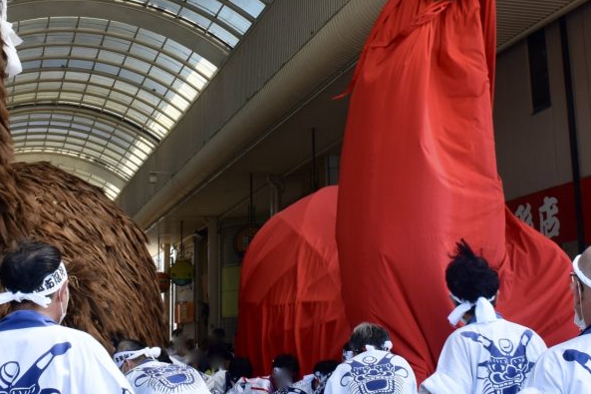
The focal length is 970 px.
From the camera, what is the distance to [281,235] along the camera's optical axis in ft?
29.5

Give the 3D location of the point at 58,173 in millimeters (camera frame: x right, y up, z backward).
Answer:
(-1630, 164, -6572)

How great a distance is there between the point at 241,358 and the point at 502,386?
475cm

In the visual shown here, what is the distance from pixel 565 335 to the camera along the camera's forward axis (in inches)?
228

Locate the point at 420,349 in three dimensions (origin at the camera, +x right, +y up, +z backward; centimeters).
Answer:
(71, -87, -568)

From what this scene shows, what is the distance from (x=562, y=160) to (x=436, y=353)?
287 inches

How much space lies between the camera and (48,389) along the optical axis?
3015 mm

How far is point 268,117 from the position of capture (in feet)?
52.5

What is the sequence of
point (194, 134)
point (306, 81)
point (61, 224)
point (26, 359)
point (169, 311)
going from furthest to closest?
1. point (169, 311)
2. point (194, 134)
3. point (306, 81)
4. point (61, 224)
5. point (26, 359)

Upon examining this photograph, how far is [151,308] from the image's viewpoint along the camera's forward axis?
6.96m

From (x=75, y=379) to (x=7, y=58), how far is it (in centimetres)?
241

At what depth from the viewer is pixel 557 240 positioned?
1237 cm

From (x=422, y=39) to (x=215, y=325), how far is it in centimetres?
2212

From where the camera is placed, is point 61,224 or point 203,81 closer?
point 61,224

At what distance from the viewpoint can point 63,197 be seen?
19.8 feet

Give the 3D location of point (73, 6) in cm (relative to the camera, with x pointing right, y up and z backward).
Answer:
(-477, 409, -2047)

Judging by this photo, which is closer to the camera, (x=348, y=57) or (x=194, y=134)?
(x=348, y=57)

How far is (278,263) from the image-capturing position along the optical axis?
867 centimetres

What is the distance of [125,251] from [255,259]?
2803 mm

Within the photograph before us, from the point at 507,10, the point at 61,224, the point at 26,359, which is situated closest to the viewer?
the point at 26,359

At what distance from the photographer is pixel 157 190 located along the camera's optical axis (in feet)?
84.0

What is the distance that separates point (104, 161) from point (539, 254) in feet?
95.1

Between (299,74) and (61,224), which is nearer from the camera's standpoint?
(61,224)
